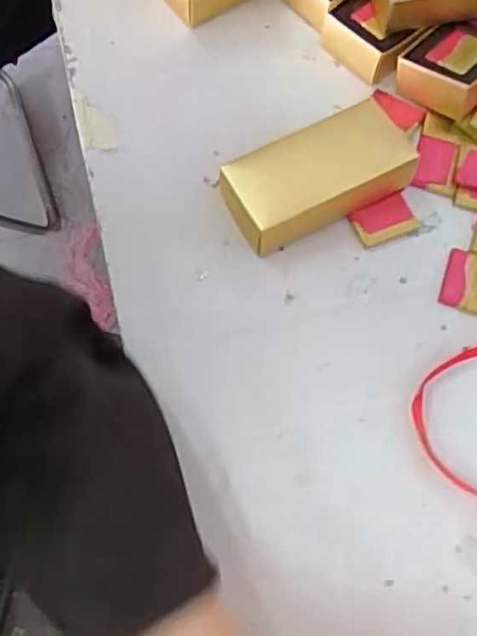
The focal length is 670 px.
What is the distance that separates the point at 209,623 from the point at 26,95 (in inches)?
56.25

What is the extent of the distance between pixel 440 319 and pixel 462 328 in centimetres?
1.4

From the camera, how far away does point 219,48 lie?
1.626 ft

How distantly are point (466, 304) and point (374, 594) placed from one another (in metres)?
0.177

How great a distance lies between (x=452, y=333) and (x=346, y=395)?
0.256 feet

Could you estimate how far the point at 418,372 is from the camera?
39.8 cm

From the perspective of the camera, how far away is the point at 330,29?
483 millimetres

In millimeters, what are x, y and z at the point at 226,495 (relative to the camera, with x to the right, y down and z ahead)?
(-7, 97, 372)

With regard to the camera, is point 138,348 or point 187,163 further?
point 187,163

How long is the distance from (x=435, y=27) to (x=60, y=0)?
0.286 metres

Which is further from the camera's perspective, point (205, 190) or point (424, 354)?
point (205, 190)

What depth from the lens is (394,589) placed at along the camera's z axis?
356 millimetres

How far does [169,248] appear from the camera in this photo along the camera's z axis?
0.423 meters

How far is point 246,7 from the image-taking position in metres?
0.505

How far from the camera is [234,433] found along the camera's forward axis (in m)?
0.383

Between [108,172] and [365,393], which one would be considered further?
[108,172]

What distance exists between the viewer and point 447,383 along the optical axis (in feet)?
1.302

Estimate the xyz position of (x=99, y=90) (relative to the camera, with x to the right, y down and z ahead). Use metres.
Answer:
(-0.102, -0.167, 0.477)

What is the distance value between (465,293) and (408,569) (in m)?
0.166

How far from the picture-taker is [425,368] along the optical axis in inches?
15.72

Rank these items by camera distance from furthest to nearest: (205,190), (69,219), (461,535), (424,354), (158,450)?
(69,219)
(205,190)
(424,354)
(461,535)
(158,450)

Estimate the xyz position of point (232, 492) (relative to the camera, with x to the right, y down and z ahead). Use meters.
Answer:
(-0.004, 0.095, 0.373)

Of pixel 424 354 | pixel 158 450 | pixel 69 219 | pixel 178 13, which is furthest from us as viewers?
pixel 69 219
